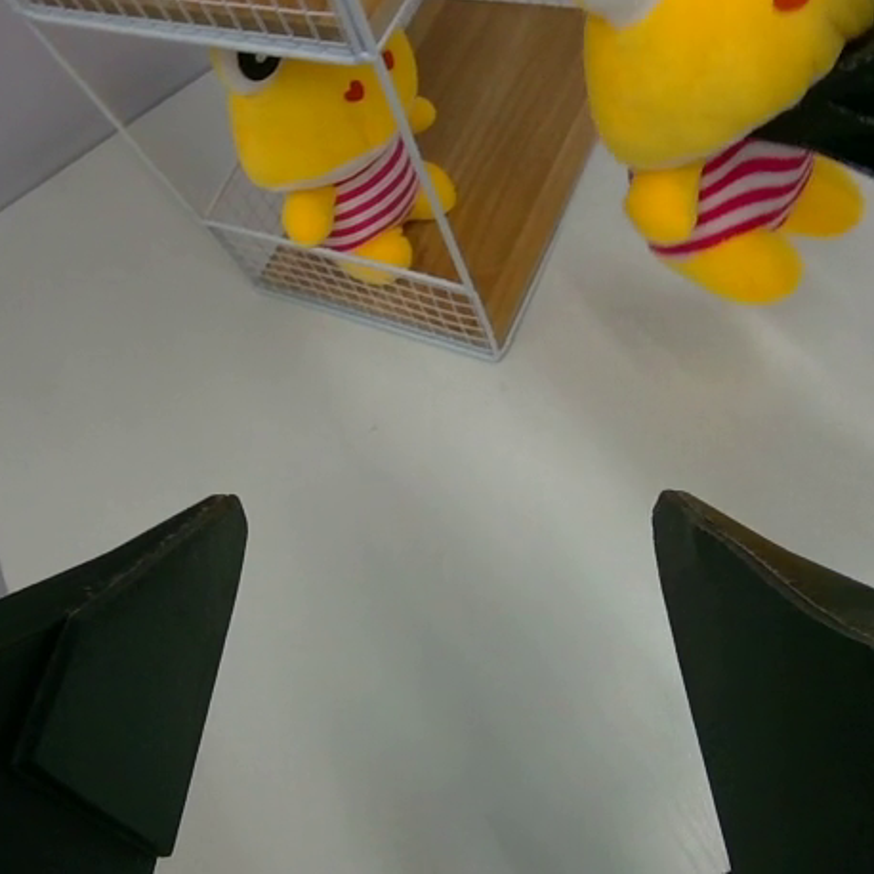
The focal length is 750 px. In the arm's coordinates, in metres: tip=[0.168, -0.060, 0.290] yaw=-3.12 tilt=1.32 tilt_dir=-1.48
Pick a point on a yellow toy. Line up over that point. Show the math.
Yellow toy: at (705, 48)
Going straight down, the gripper lands at: (588, 672)
Error right in the picture: about 0.076 m
Error up in the picture: about 0.168 m
Picture right, in the arm's axes = (cos(yaw), sin(yaw)) = (cos(-3.12), sin(-3.12)) = (-1.000, -0.022)
Picture up, in the arm's axes = (-sin(yaw), cos(yaw)) = (0.022, -1.000)
Move = error right * picture right + error up * picture up = 0.076 * (-1.000, -0.022) + 0.168 * (0.022, -1.000) = (-0.072, -0.170) m
Goal = tip + move = (0.168, -0.060) + (-0.072, -0.170) = (0.096, -0.230) m
Distance to move = sqrt((-0.072)^2 + (-0.170)^2) = 0.185 m
Already lined up (within 0.02 m)? 0.185 >= 0.02, so no
